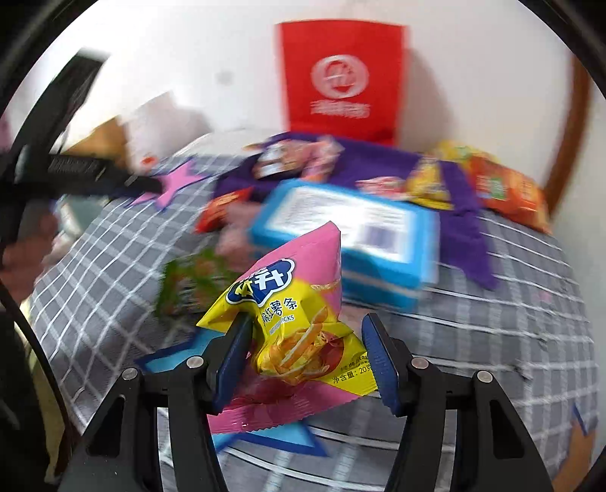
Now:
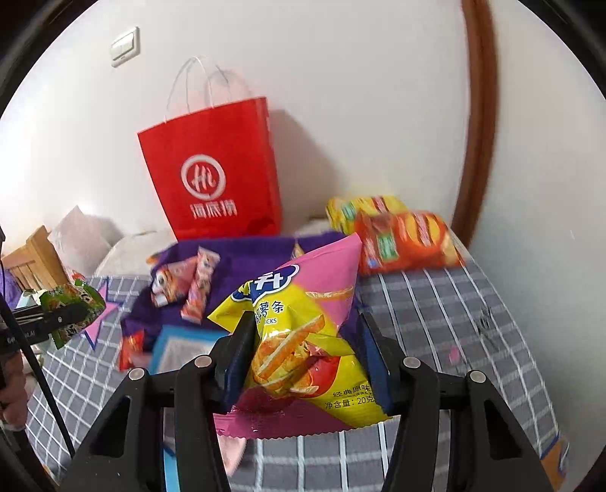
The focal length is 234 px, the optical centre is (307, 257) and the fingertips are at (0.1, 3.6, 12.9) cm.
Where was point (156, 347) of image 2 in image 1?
[269, 198]
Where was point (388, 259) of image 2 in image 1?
[497, 197]
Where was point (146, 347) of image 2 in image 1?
[255, 198]
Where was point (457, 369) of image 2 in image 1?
[546, 309]
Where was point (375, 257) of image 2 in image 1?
[487, 191]
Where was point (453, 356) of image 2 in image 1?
[543, 297]
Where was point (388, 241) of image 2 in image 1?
[499, 183]
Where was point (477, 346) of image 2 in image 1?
[558, 299]
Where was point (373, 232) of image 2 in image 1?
[488, 172]
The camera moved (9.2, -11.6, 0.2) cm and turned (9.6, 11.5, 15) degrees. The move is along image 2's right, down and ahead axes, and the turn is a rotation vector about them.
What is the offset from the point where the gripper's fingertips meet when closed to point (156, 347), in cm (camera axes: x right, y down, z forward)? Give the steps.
Match in image 1: (269, 198)
Lens distortion: too large to triangulate
Depth ≈ 21.5 cm
Right of the camera ≈ -17.6 cm
Down from the camera ≈ 10.5 cm
Offset = (right, down, depth) - fingertips = (-17.6, 10.5, 21.5) - (0.1, 3.6, 12.9) = (-17.7, 6.9, 8.6) cm
If I closed now, would that point be between the fingertips? no
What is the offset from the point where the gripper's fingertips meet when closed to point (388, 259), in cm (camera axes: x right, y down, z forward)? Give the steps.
Match in image 1: (497, 197)
Lens distortion: too large to triangulate
Depth ≈ 34.7 cm
Right of the camera ≈ 12.5 cm
Down from the camera ≈ 0.3 cm
Offset = (right, down, depth) - fingertips = (12.5, 0.3, 34.7) - (0.1, 3.6, 12.9) = (12.4, -3.3, 21.8) cm
If I closed now, would that point be between the fingertips? no
